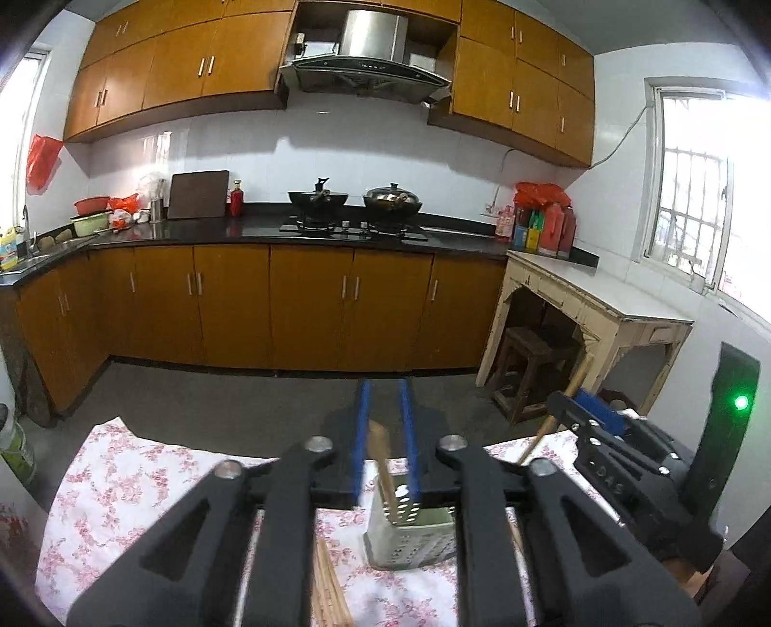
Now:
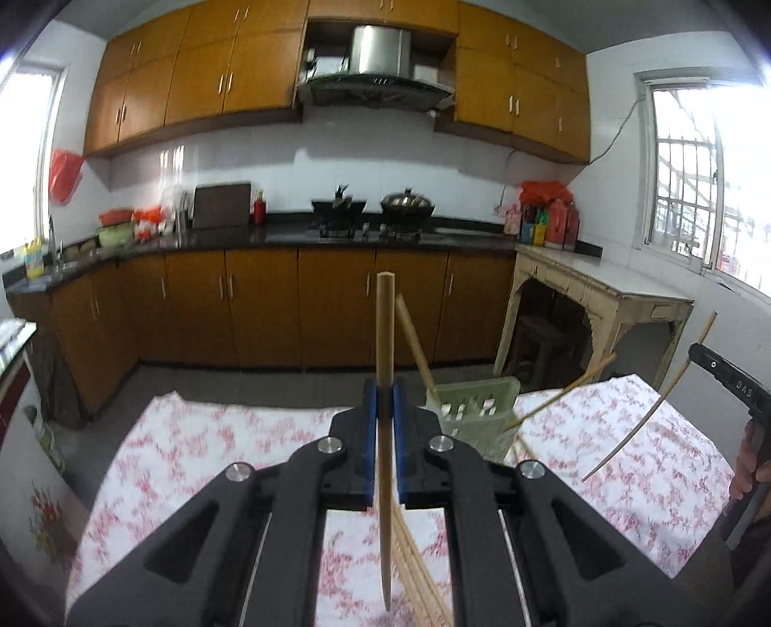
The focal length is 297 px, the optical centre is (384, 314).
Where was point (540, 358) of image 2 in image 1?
[527, 375]
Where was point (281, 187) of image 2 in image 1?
[260, 177]
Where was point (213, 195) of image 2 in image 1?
[190, 184]
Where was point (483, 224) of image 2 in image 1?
[473, 224]
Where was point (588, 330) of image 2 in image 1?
[580, 346]
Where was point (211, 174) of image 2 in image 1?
[189, 162]
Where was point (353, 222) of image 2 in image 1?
[334, 216]
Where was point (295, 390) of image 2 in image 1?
[264, 395]
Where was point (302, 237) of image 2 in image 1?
[277, 232]
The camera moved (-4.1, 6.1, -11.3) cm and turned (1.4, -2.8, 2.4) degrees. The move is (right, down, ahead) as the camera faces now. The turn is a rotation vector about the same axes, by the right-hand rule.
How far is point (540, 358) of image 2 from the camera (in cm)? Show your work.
In image 1: (527, 375)
Lens distortion: too large to triangulate
Depth by eye ≈ 130.9 cm
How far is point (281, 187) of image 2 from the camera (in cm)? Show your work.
In image 1: (260, 177)
Lens distortion: too large to triangulate
Depth by eye ≈ 171.8 cm
